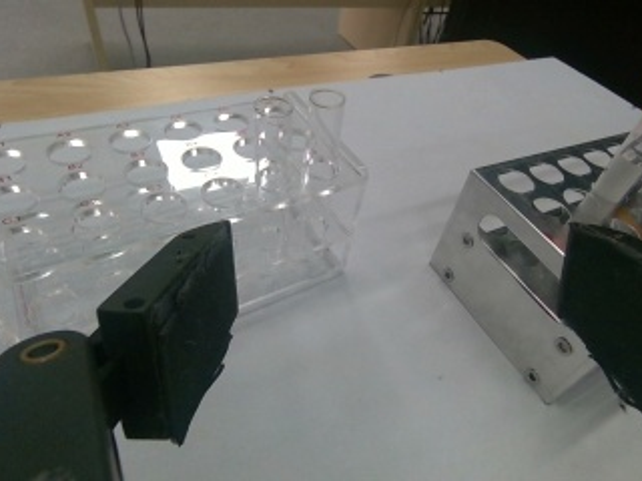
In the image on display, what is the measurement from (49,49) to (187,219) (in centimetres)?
205.5

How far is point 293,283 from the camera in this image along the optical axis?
24.3 cm

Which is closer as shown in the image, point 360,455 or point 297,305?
point 360,455

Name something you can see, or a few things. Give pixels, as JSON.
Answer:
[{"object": "clear plastic rack", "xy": [143, 201]}, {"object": "single uncapped glass tube", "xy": [328, 129]}]

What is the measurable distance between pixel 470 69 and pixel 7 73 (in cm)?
177.4

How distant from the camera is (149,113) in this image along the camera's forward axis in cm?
34.3

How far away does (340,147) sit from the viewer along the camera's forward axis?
0.21 m

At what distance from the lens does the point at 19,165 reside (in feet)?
0.60

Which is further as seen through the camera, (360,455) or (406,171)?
(406,171)

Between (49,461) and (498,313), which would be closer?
(49,461)

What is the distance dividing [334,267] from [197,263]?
0.567ft

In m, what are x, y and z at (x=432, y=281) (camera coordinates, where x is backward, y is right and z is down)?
(-0.258, 0.067, 0.025)

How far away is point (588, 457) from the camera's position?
0.19m

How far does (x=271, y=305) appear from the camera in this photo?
0.768ft

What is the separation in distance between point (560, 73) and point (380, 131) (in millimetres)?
306

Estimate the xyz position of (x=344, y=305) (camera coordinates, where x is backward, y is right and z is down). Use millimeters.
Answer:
(-239, 13, 36)

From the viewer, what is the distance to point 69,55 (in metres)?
1.78

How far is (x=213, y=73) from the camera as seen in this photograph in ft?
1.45
